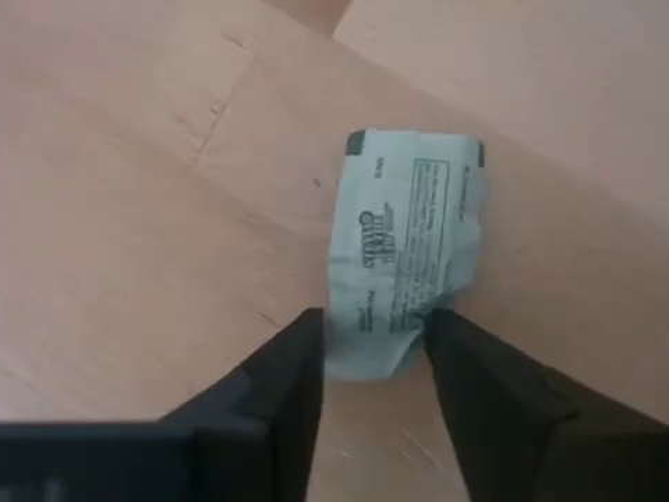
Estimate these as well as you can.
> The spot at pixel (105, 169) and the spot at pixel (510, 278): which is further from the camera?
the spot at pixel (105, 169)
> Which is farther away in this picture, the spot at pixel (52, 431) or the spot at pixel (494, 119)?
the spot at pixel (494, 119)
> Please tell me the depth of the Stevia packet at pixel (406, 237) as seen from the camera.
9.5 centimetres
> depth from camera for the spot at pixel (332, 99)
11.2 centimetres
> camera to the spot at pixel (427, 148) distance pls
9.6 centimetres
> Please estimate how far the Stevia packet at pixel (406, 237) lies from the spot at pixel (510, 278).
2.9 centimetres
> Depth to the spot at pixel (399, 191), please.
9.6 centimetres
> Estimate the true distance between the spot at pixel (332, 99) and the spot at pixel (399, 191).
3.3 centimetres
